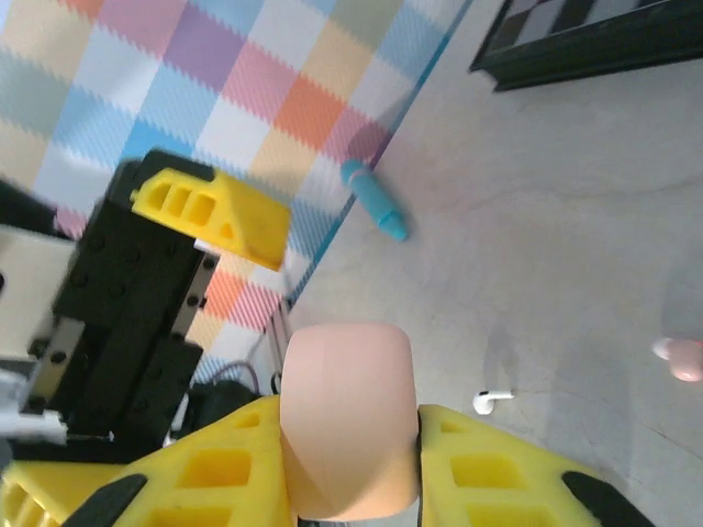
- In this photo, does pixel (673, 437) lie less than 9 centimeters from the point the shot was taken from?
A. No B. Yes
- A
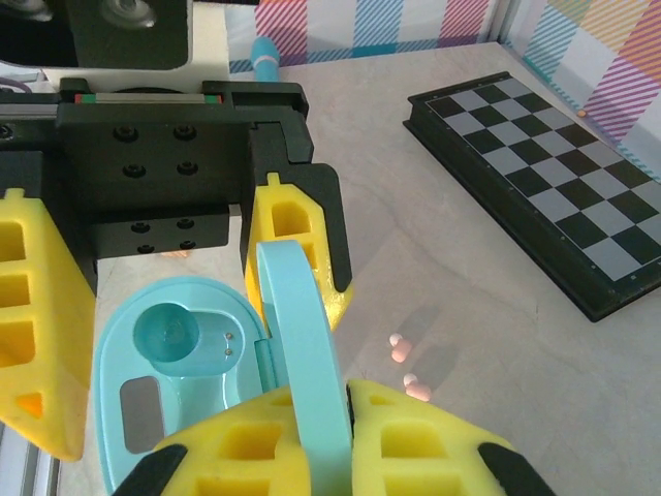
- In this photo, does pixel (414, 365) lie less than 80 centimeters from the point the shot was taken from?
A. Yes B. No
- A
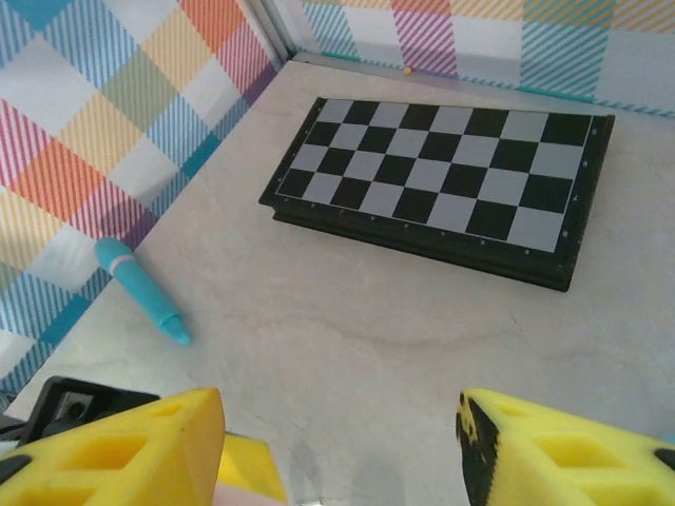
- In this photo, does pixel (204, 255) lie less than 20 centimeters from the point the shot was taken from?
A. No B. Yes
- A
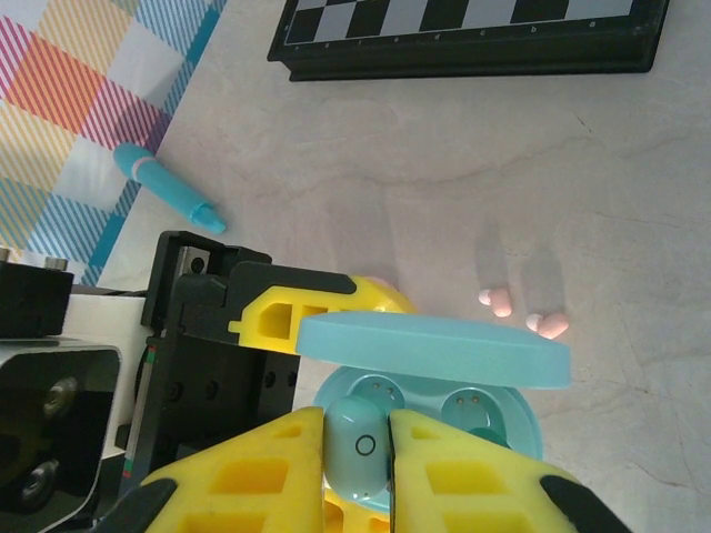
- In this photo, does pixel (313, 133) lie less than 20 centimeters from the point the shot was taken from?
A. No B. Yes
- A
